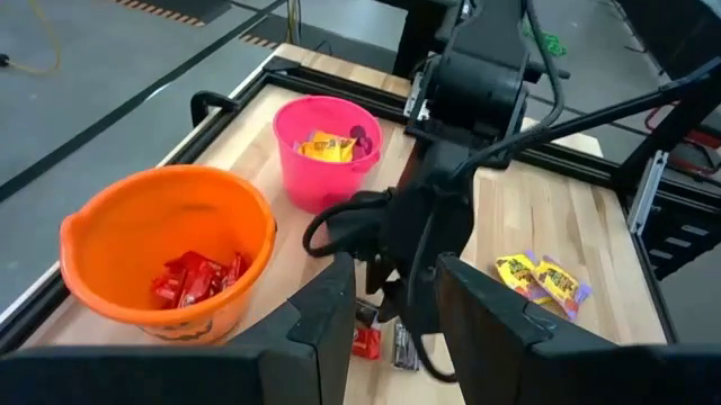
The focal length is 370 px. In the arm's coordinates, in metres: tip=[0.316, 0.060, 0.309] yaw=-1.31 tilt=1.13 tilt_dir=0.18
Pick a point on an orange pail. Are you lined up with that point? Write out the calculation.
Orange pail: pixel (169, 225)
Spot straight below the gripper: below the picture
Error right in the picture ≈ -0.180 m
Error up in the picture ≈ 0.195 m
Picture right, in the arm's axes = (cos(yaw), sin(yaw)) = (cos(-1.31), sin(-1.31)) = (0.258, -0.966)
Picture up, in the arm's axes = (-sin(yaw), cos(yaw)) = (0.966, 0.258)
Move = error right · picture right + error up · picture up = -0.180 · (0.258, -0.966) + 0.195 · (0.966, 0.258) = (0.142, 0.224) m
Target = tip + move = (0.316, 0.060) + (0.142, 0.224) = (0.458, 0.284) m
Length of the move = √(0.142² + 0.224²) = 0.265 m
Lined up (within 0.02 m)? 0.265 ≥ 0.02, so no
